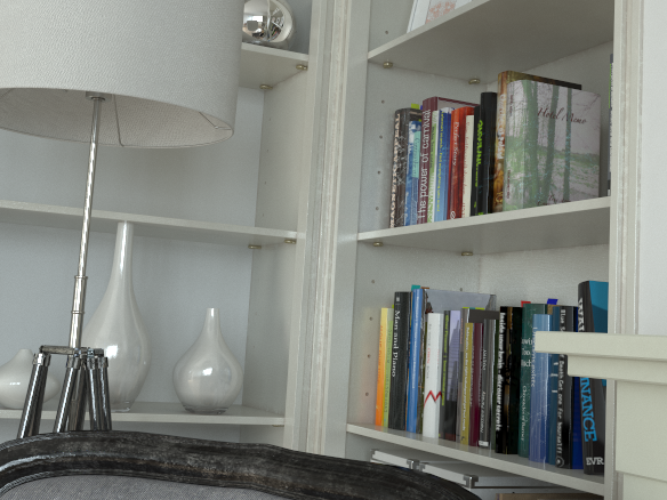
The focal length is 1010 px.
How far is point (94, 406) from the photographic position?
1.47 meters

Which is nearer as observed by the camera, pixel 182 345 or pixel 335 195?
pixel 335 195

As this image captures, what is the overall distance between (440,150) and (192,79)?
788 millimetres

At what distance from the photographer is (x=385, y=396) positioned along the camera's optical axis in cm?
217

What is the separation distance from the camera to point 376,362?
2.24 m

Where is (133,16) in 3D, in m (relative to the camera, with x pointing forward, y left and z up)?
(1.36, 0.27, 0.32)

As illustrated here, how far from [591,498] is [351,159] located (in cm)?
87

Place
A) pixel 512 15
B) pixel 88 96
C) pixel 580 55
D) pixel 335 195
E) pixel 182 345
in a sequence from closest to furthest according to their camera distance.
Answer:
pixel 88 96, pixel 512 15, pixel 580 55, pixel 335 195, pixel 182 345

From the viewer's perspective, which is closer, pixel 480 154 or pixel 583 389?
pixel 583 389

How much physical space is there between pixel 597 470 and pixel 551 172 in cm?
57

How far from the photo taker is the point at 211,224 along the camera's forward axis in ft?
7.14

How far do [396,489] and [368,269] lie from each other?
115 centimetres

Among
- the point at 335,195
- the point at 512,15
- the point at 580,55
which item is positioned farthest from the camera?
the point at 335,195

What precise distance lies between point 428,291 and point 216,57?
2.65 feet

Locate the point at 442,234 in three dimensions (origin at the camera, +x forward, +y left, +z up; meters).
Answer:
(1.99, -0.21, 0.03)

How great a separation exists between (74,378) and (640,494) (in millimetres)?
792

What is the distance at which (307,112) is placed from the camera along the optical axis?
2.27 metres

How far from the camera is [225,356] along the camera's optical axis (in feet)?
7.12

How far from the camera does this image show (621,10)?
1412 mm

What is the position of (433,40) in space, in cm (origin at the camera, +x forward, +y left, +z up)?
(208, -21, 43)

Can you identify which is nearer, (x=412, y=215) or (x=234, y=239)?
(x=412, y=215)

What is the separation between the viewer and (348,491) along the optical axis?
116cm

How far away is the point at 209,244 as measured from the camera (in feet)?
8.26
